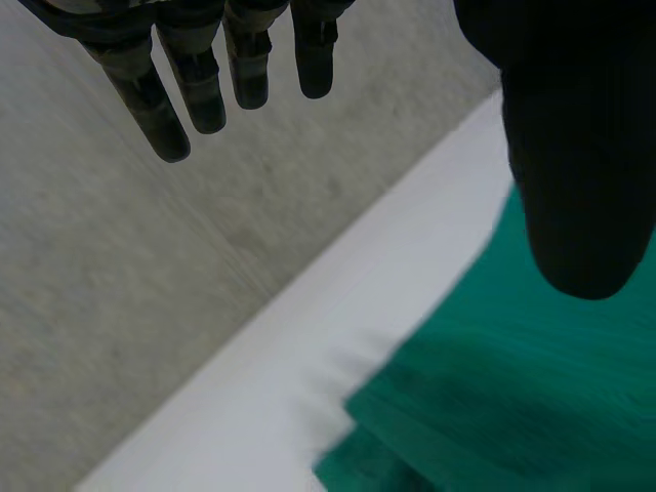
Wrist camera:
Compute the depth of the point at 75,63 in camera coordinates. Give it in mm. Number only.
548
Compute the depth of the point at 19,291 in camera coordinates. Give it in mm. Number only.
510
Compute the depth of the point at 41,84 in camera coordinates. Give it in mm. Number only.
530
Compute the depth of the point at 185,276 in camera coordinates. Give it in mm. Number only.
594
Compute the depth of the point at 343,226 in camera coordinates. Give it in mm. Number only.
705
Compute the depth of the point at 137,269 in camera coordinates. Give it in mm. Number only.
568
